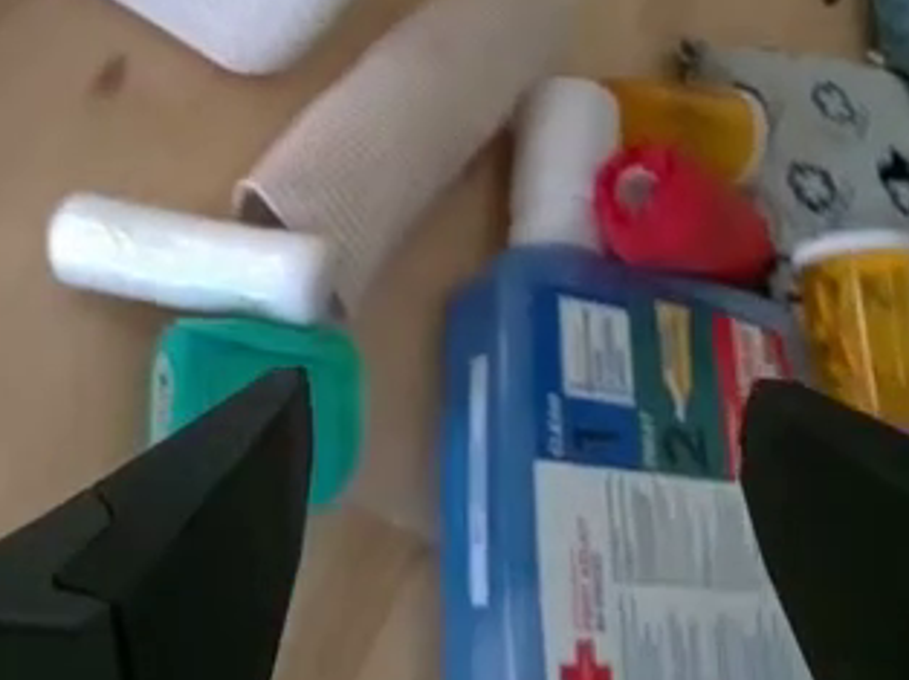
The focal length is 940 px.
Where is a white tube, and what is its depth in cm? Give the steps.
Location: (140, 253)
Edge pixels: (47, 235), (329, 288)
Apparent span = sqrt((329 - 47)**2 + (288 - 235)**2) = 287 px
True span ~ 8.0 cm
Depth = focal length * true span / apparent span = 940 * 8.0 / 287 = 26.2 cm
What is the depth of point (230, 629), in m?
0.079
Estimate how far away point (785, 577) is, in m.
0.095
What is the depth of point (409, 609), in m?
0.284
